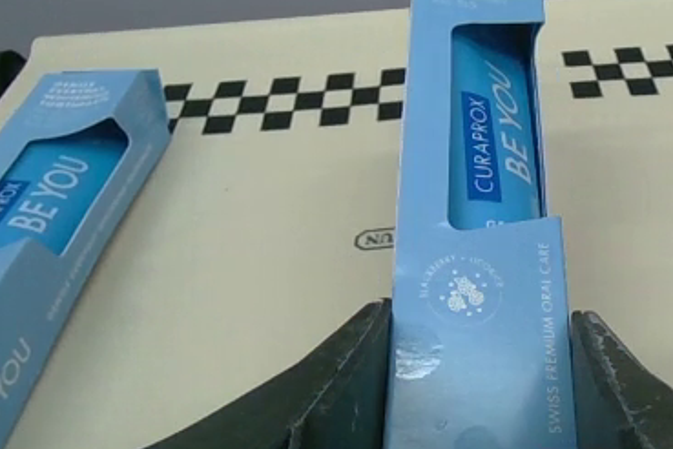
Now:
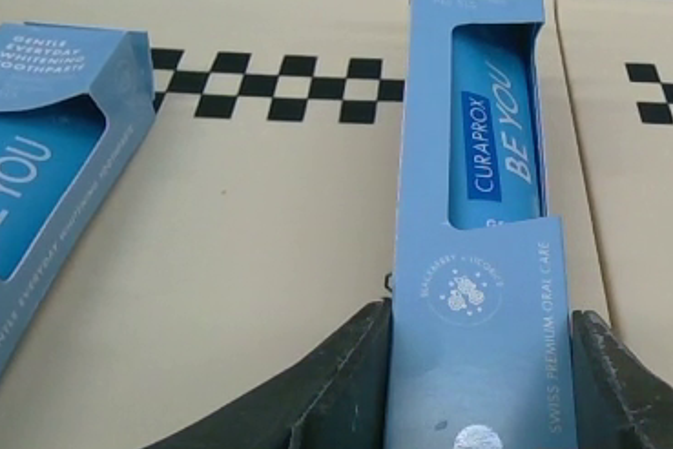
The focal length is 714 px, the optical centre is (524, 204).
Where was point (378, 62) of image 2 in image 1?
[351, 76]
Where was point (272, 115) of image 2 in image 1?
[264, 127]
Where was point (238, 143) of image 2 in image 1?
[239, 153]
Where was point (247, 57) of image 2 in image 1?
[243, 83]
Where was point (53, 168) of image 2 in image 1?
[90, 177]
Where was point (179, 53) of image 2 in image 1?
[188, 87]
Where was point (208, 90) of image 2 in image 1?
[212, 112]
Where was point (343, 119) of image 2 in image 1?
[322, 123]
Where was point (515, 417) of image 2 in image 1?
moved
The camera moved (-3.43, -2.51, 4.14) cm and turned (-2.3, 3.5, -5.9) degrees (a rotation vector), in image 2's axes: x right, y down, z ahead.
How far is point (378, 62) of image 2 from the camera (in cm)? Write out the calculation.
Match in image 1: (351, 76)
Lens distortion: small
Corrected for the turn = (351, 76) rotated by (2.3, -3.5, 5.9) degrees = (318, 24)
Parallax in x = 318 − 378 = -60 px
Pixels from centre = 318 − 524 = -206 px
Depth = (focal length × move right − pixels from centre × move ahead) / parallax = (714 × (-3.43) − (-206) × 4.14) / (-60) = (-2449.02 − (-852.84)) / (-60) = -1596.18 / (-60) = 26.6 cm
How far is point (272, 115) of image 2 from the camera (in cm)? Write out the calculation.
Match in image 1: (264, 127)
Lens distortion: small
Corrected for the turn = (264, 127) rotated by (2.3, -3.5, 5.9) degrees = (223, 66)
Parallax in x = 223 − 272 = -49 px
Pixels from centre = 223 − 524 = -301 px
Depth = (focal length × move right − pixels from centre × move ahead) / parallax = (714 × (-3.43) − (-301) × 4.14) / (-49) = (-2449.02 − (-1246.14)) / (-49) = -1202.88 / (-49) = 24.5 cm
